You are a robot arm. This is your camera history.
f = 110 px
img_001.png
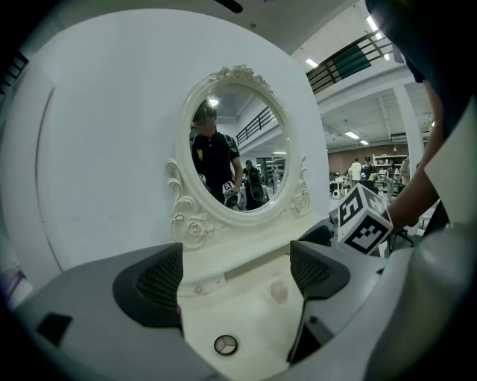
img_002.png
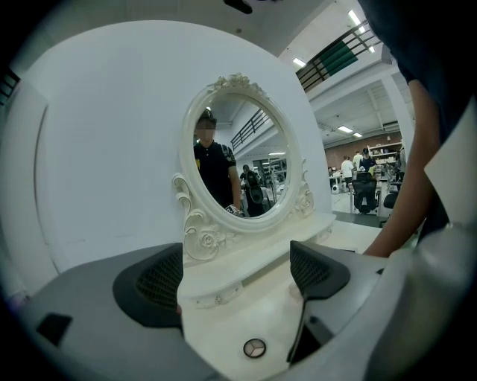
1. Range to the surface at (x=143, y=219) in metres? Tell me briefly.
0.312 metres.
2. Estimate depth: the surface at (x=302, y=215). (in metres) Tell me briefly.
Estimated at 0.535 metres.
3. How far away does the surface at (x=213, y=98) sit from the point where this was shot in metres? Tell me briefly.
Roughly 0.377 metres from the viewpoint.
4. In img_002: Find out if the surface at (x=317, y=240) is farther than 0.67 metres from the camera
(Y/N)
N
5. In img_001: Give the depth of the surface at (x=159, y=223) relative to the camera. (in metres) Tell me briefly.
Roughly 0.334 metres from the viewpoint.
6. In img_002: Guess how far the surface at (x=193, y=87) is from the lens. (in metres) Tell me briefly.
Close to 0.355 metres.
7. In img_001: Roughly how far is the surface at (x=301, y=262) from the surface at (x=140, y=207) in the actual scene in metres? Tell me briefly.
About 0.453 metres apart.
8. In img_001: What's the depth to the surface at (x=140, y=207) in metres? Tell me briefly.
0.314 metres, roughly.
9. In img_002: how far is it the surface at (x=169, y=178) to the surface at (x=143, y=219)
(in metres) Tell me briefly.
~0.172 metres
